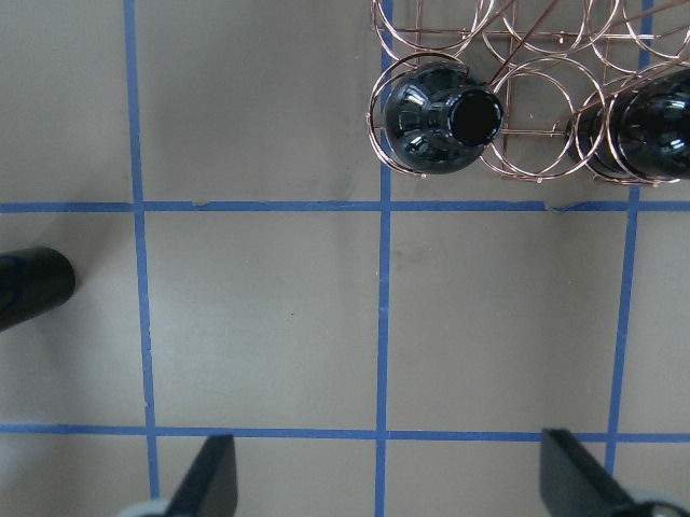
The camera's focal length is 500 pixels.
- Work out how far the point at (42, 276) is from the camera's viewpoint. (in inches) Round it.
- The point at (42, 276) sits about 18 inches away.
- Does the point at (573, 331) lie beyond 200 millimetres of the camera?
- yes
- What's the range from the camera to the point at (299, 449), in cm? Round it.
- 53 centimetres or so.
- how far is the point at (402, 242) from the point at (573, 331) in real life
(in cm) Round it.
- They're about 19 centimetres apart.
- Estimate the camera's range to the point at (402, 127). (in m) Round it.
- That's 0.32 metres.
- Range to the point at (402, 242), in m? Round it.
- Estimated at 0.49 metres.
